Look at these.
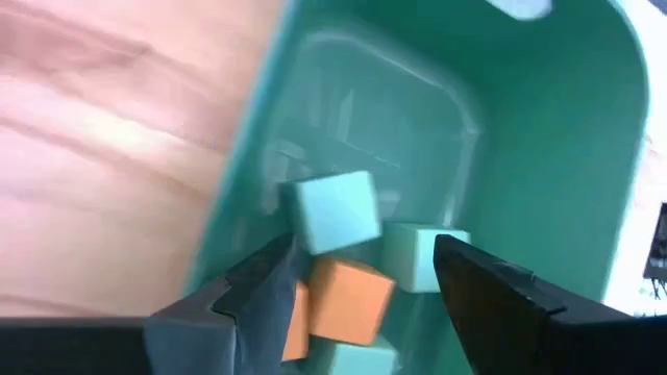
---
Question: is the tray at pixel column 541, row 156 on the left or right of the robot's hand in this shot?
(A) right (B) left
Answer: A

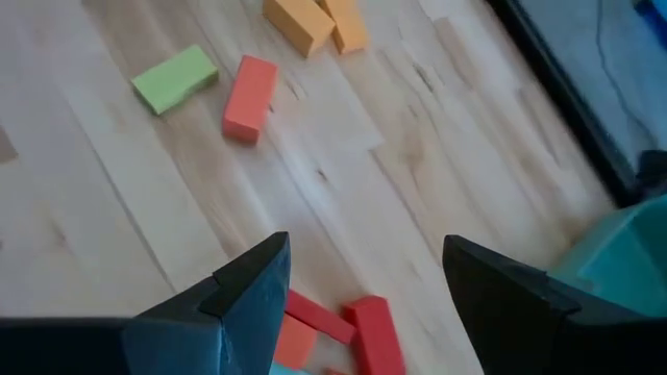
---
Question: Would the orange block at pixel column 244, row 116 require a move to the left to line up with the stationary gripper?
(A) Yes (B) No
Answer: B

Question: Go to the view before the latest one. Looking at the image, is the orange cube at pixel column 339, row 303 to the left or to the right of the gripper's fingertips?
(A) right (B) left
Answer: B

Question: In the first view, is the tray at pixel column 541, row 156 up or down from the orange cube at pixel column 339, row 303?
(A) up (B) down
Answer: A

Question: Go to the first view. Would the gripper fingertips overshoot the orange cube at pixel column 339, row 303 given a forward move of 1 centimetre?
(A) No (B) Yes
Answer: A

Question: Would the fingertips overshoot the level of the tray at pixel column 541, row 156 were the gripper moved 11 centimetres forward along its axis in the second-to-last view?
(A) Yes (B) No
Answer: A

